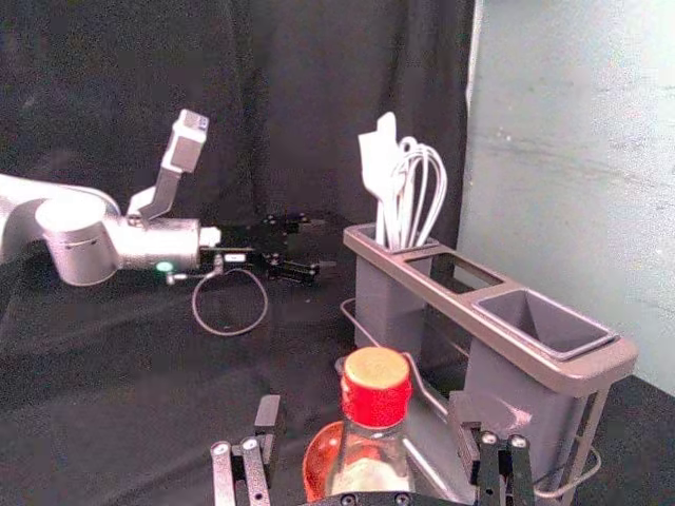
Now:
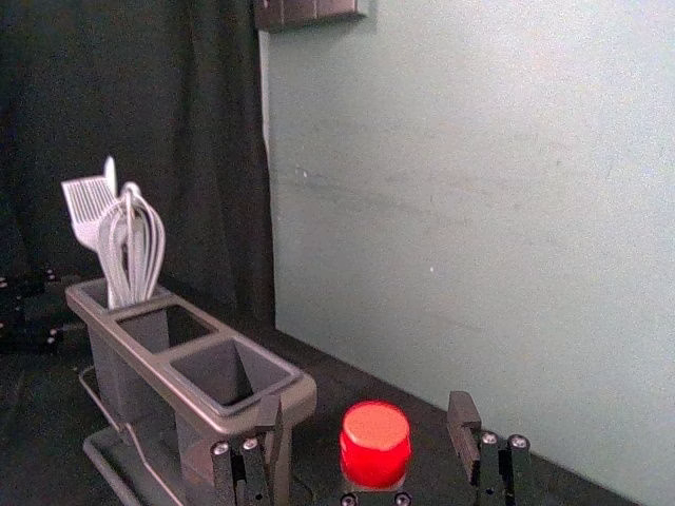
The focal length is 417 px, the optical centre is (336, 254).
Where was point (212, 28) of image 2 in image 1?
out of view
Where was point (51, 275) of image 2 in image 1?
[303, 217]
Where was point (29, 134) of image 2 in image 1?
[265, 94]
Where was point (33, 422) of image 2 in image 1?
[287, 337]
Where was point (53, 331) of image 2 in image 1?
[312, 265]
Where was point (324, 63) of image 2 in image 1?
[552, 14]
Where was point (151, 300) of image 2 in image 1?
[426, 247]
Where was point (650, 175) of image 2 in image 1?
out of view
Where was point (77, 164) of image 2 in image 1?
[297, 122]
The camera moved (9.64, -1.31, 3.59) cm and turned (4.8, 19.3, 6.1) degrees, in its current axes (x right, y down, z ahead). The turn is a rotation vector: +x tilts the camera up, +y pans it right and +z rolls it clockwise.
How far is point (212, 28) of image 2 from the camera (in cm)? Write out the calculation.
Match in image 1: out of view, so can't triangulate
Depth ≈ 84.2 cm
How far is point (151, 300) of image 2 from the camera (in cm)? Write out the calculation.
Match in image 1: (426, 247)
Lens distortion: small
Without the rotation = (426, 247) rotated by (-4.8, -19.3, -6.1) degrees = (285, 280)
Shift in x = 285 - 151 = 134 px
Pixels from centre = 285 - 336 = -51 px
Depth = (focal length · move right - pixels from centre · move ahead) / shift = (417 · 9.64 - (-51) · 3.59) / 134 = (4019.88 - (-183.09)) / 134 = 4202.97 / 134 = 31.4 cm
